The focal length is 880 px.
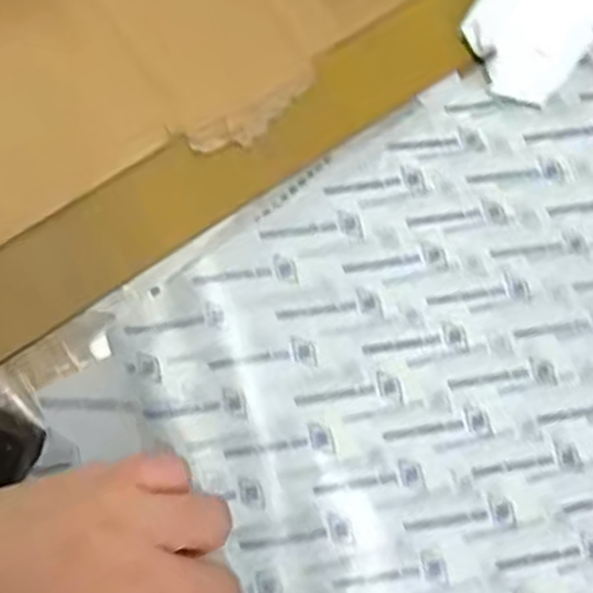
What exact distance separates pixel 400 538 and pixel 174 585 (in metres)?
0.17

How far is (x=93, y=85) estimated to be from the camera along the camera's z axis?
500 mm

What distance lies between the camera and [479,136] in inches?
20.61

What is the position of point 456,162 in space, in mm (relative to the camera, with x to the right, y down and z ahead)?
(92, -79, 515)

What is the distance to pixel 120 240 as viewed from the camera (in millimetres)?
490

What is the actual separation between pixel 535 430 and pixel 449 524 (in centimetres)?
6.9

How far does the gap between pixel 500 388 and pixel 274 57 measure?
0.23 m

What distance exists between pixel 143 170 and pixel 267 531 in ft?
0.68

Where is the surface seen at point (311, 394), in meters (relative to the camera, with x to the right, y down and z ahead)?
(0.007, 0.051, 0.472)

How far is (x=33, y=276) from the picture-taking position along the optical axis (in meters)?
0.48

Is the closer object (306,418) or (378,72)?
(306,418)

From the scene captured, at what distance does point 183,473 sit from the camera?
0.33m

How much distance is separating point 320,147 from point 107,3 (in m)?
0.15

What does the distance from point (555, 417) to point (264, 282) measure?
0.17 metres

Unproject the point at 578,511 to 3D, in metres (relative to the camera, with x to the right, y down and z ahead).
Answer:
(0.144, 0.109, 0.480)

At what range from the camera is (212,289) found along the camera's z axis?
0.47 meters

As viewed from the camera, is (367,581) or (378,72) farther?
(378,72)

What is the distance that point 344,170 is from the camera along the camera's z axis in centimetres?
50.7

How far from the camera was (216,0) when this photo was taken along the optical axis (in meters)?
0.52

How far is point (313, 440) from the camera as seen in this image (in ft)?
1.53
